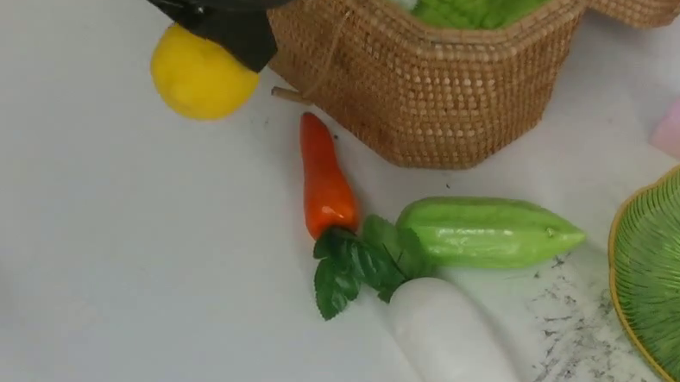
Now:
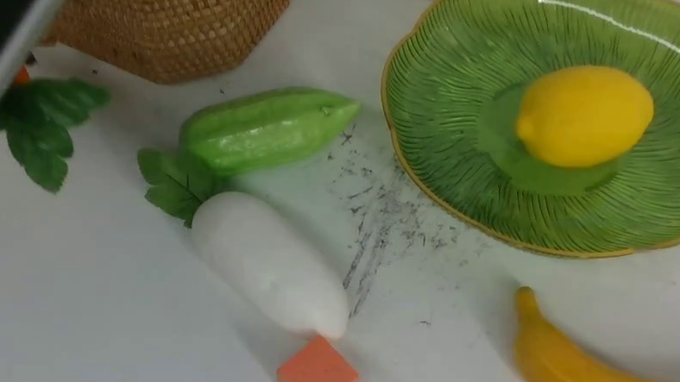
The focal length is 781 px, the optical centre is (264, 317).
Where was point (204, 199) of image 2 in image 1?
[410, 278]
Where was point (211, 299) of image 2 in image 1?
[387, 373]
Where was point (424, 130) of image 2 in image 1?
[639, 279]
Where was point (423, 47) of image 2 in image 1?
[660, 201]
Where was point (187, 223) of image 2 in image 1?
[383, 295]
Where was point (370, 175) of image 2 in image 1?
[573, 305]
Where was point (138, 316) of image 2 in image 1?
[314, 366]
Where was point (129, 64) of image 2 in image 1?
[370, 138]
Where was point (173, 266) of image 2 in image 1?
[360, 330]
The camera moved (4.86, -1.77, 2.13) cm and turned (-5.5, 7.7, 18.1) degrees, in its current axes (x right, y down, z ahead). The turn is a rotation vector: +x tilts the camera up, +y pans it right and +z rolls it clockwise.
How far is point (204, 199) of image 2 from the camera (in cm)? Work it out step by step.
Match in image 1: (410, 278)
Lens distortion: small
With the camera's turn undone = (410, 278) rotated by (5.5, -7.7, -18.1) degrees = (275, 177)
Disparity in x = 275 - 204 = 71 px
Pixels from centre = 275 - 264 = 11 px
Depth = (focal length × move right - pixels from centre × move ahead) / disparity = (781 × 4.86 - 11 × 2.13) / 71 = (3795.66 - 23.43) / 71 = 3772.23 / 71 = 53.1 cm
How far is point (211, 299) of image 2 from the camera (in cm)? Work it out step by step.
Match in image 1: (387, 373)
Lens distortion: small
With the camera's turn undone = (387, 373) rotated by (5.5, -7.7, -18.1) degrees = (282, 275)
Disparity in x = 282 - 211 = 71 px
Pixels from centre = 282 - 264 = 18 px
Depth = (focal length × move right - pixels from centre × move ahead) / disparity = (781 × 4.86 - 18 × 2.13) / 71 = (3795.66 - 38.34) / 71 = 3757.32 / 71 = 52.9 cm
